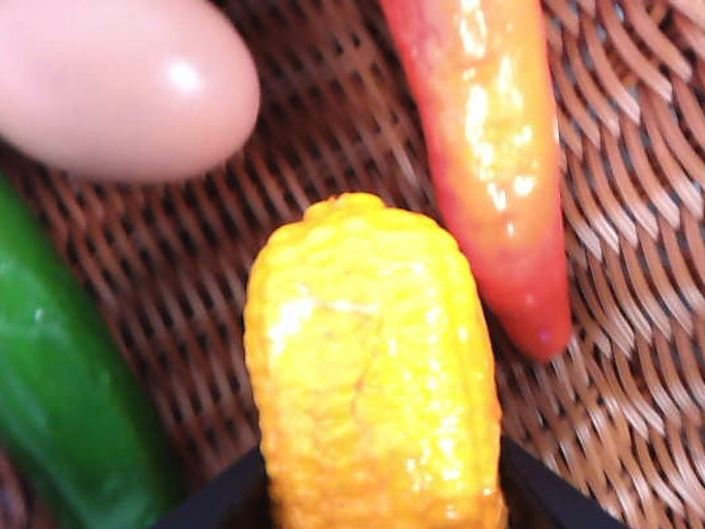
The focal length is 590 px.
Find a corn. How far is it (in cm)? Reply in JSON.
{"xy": [370, 418], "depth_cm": 8.8}
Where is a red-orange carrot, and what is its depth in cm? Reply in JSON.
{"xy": [489, 157], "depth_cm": 11.8}
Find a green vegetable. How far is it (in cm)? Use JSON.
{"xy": [39, 391], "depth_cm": 12.2}
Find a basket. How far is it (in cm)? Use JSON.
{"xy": [652, 327], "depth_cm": 13.0}
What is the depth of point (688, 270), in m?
0.12
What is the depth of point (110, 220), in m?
0.15
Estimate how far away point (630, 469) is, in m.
0.14
